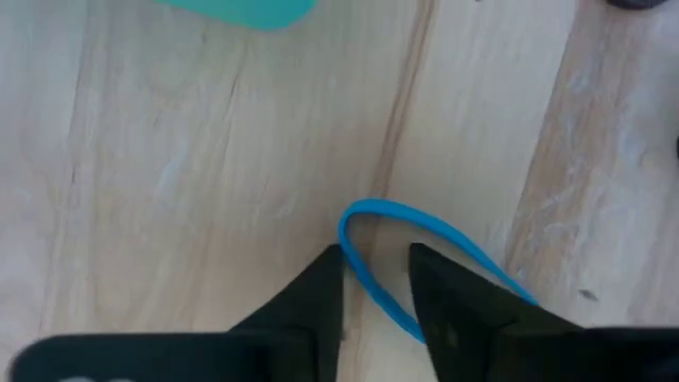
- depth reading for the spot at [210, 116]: 0.091 m.
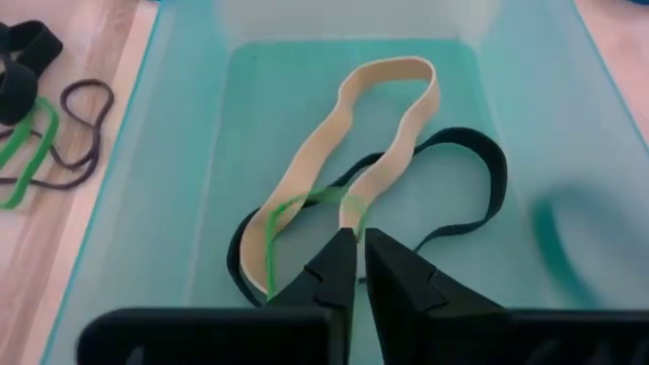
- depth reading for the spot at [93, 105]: 0.207 m.
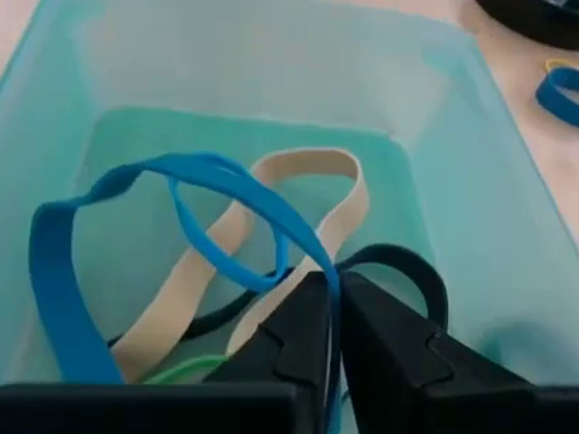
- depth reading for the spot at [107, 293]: 0.176 m.
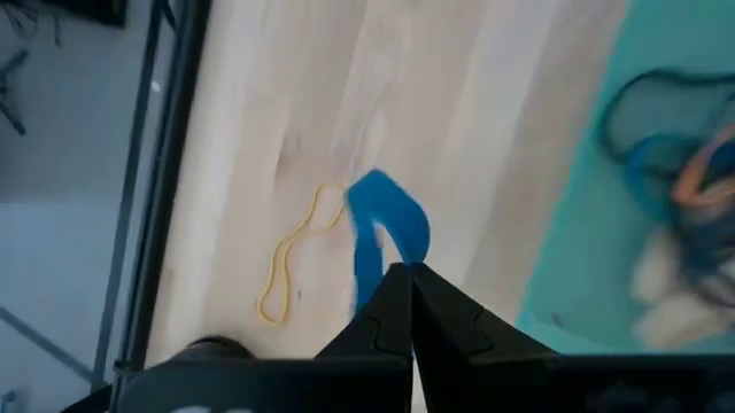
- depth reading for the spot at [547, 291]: 0.263 m.
